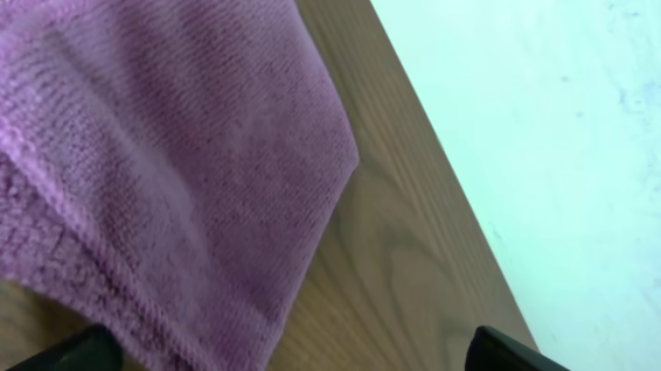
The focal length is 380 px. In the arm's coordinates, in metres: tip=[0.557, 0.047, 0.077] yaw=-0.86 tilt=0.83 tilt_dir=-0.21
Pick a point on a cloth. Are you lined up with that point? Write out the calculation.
Cloth: at (72, 82)
Where the gripper would land if lowered vertically: (155, 291)
Offset right in the image ≈ -0.044 m
Offset up in the image ≈ 0.061 m
Image right, in the arm's axes = (cos(yaw), sin(yaw)) = (cos(-0.86), sin(-0.86)) = (0.652, -0.758)
Image up, in the arm's axes = (-sin(yaw), cos(yaw)) = (0.758, 0.652)
Move = offset right × image right + offset up × image up = -0.044 × (0.652, -0.758) + 0.061 × (0.758, 0.652) = (0.018, 0.073) m
Target = tip + move = (0.557, 0.047) + (0.018, 0.073) = (0.575, 0.120) m
Length of the move = √(0.018² + 0.073²) = 0.075 m
Lined up (within 0.02 m)? 0.075 ≥ 0.02, so no
